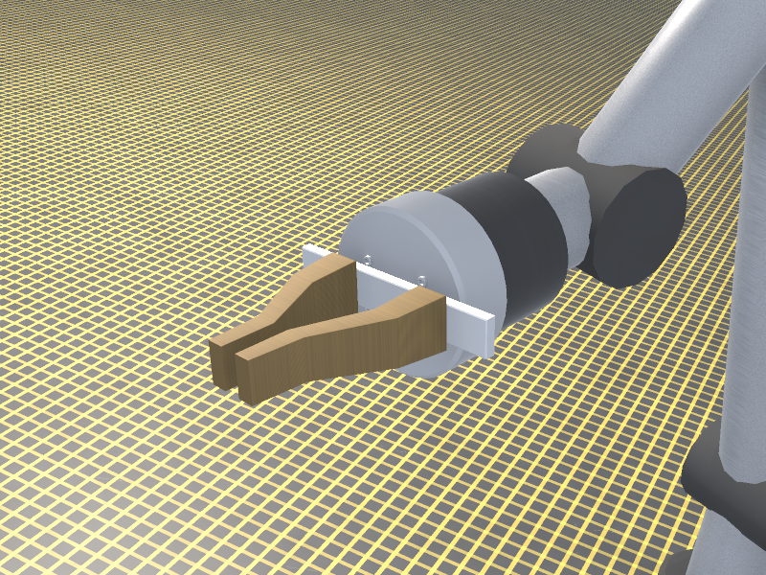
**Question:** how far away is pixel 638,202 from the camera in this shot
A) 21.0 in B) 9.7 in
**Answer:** A) 21.0 in

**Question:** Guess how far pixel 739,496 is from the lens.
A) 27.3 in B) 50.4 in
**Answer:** A) 27.3 in

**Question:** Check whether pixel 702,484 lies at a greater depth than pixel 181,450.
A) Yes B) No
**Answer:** B) No

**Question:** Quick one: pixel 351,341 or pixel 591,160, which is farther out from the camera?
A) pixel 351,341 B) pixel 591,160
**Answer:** B) pixel 591,160

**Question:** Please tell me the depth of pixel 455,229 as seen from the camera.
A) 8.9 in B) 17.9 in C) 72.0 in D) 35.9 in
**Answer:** B) 17.9 in

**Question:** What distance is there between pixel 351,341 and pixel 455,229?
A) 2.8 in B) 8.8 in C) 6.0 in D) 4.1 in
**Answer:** A) 2.8 in

